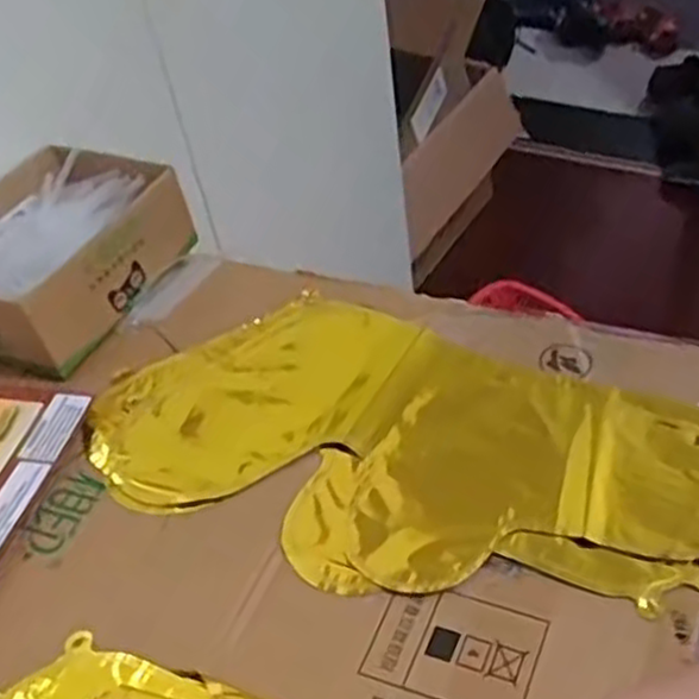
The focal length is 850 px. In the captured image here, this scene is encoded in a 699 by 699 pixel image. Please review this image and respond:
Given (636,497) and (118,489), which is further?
(118,489)

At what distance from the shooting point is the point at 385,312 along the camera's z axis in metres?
0.679

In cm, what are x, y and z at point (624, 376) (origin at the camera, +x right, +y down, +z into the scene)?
(19.5, 1.9, 58.5)

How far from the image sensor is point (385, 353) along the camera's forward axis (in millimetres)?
583

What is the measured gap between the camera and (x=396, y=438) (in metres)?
0.559

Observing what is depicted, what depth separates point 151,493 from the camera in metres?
0.556

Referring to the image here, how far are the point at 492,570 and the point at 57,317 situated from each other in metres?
0.358

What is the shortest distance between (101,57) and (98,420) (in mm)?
453

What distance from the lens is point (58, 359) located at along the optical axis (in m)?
0.641

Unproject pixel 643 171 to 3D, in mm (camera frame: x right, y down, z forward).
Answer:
(839, -498, 2414)

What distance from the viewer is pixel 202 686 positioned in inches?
17.39

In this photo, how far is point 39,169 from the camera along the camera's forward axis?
2.484 feet

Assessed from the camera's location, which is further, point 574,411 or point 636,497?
point 574,411

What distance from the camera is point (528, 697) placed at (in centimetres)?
42.3

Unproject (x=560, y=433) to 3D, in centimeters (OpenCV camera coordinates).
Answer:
(14.3, 5.7, 55.9)

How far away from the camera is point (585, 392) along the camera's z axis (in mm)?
580

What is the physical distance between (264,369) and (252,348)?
0.023 m

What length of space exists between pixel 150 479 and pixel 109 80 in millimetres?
521

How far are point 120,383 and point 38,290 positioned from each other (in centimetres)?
8.1

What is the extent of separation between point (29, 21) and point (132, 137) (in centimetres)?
14.0
